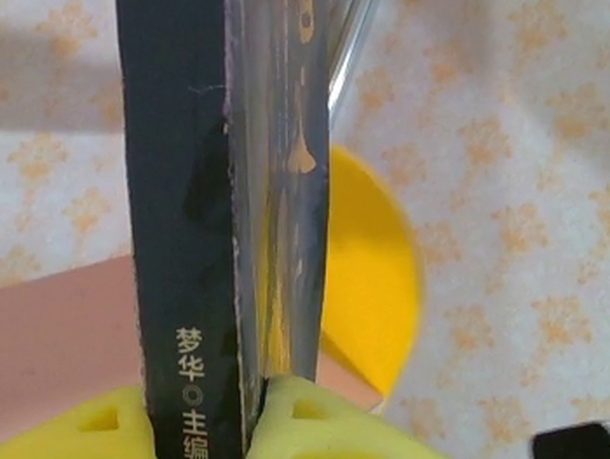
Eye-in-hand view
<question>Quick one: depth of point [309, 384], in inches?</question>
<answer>3.5</answer>
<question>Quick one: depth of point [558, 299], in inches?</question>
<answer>27.5</answer>
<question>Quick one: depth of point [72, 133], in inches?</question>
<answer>24.1</answer>
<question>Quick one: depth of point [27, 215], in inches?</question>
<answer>24.6</answer>
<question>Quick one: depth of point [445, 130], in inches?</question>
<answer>29.5</answer>
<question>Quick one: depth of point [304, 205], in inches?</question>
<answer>5.5</answer>
